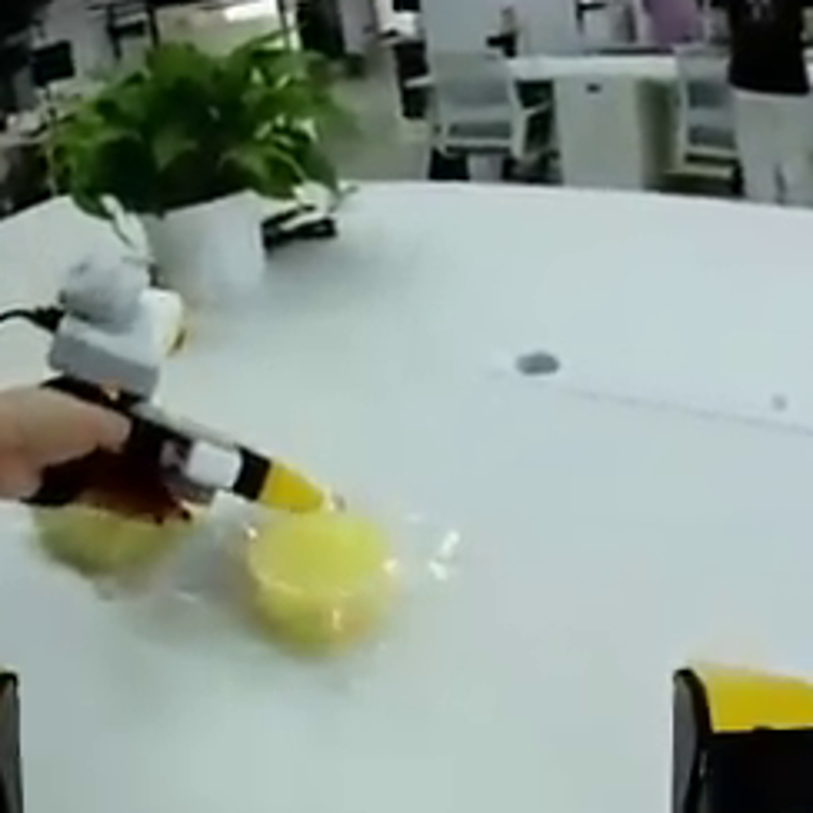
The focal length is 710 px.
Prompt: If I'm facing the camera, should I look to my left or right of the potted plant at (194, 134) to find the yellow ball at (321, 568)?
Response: Left.

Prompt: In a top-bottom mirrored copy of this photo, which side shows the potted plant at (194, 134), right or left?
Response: Left.

